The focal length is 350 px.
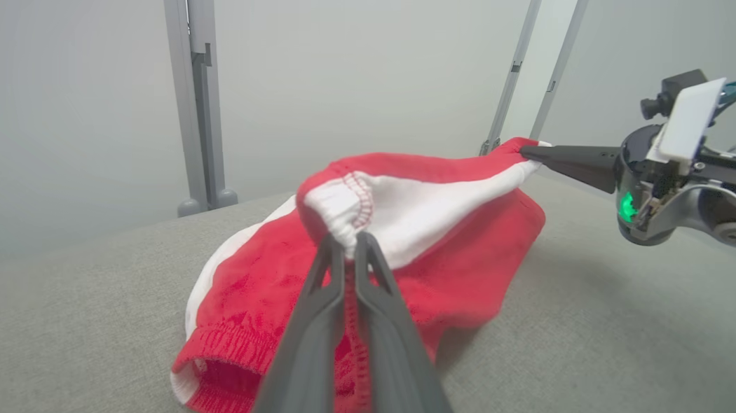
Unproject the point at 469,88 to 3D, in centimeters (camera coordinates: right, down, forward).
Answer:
(30.1, -34.8, 101.7)

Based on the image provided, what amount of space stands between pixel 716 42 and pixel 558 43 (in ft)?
1.192

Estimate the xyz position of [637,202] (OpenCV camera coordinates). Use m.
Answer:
(0.188, -0.003, 0.243)

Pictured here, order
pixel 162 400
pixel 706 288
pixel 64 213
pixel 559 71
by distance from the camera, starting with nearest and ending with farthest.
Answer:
pixel 162 400 → pixel 706 288 → pixel 64 213 → pixel 559 71

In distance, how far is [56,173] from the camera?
1.468ft

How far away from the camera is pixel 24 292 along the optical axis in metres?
0.231

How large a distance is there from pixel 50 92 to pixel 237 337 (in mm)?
471

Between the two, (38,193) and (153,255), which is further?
(38,193)

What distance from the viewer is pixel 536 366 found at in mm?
227

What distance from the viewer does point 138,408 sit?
0.550 feet

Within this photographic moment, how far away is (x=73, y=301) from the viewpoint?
0.225 metres

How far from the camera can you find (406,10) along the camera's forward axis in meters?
0.744

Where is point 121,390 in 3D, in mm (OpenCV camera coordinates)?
(-128, 96, 174)

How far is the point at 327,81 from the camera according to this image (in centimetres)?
69.6

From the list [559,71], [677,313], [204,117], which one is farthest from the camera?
[559,71]

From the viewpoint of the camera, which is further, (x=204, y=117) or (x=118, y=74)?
(x=204, y=117)

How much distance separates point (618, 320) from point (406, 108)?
696 millimetres

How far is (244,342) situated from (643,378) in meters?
0.258

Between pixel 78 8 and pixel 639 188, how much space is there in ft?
2.007

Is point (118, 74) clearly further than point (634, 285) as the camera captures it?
Yes

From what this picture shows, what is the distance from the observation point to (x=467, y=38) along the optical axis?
91.3cm

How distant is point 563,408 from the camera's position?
8.09 inches

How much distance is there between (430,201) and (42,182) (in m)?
0.552
